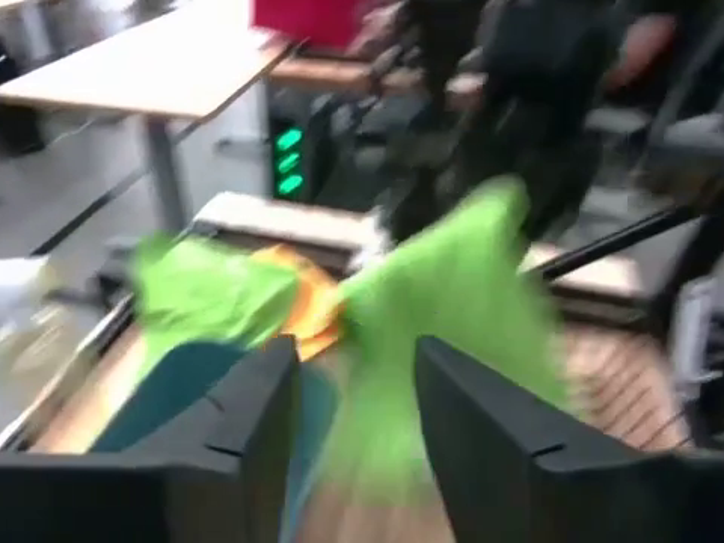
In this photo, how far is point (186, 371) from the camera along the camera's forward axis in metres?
0.513

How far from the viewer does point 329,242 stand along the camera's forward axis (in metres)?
0.861

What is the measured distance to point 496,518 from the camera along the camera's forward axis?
0.072 m

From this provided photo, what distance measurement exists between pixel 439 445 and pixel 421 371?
0.62 inches

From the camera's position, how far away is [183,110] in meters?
1.410

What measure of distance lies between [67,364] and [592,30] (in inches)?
17.50

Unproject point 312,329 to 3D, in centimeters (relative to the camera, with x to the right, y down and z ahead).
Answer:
(-7.1, 8.3, 68.9)

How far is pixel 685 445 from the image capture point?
0.599m

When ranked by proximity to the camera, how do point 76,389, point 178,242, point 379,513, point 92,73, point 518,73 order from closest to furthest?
1. point 518,73
2. point 76,389
3. point 379,513
4. point 178,242
5. point 92,73

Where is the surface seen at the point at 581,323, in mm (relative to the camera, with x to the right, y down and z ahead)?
(326, 79, 762)

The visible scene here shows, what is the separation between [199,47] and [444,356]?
2.199 meters

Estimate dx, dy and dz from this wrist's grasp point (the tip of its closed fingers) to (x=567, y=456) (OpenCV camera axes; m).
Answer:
(0.025, 0.003, -0.048)

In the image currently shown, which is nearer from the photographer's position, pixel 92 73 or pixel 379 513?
pixel 379 513

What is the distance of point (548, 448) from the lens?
63 mm

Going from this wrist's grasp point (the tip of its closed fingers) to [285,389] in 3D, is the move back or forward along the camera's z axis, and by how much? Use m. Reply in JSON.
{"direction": "back", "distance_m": 0.026}

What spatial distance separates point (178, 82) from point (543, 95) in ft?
5.359

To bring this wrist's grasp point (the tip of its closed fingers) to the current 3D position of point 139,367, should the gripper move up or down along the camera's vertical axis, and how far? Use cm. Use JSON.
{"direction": "down", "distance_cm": 10.7}

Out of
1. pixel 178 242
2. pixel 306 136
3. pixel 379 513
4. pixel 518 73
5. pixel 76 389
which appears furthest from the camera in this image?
pixel 306 136

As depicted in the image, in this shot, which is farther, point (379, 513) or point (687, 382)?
point (687, 382)

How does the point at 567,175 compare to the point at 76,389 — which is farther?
the point at 76,389

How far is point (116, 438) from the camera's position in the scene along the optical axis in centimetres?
43.2

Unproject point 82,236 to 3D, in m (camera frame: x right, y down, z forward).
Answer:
(-1.436, -0.181, 2.373)

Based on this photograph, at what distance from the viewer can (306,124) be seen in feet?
7.353

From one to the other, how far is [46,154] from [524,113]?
3628 mm

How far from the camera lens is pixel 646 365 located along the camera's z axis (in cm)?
70.0

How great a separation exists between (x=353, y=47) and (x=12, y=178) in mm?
2286

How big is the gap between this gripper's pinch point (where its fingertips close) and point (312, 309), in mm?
606
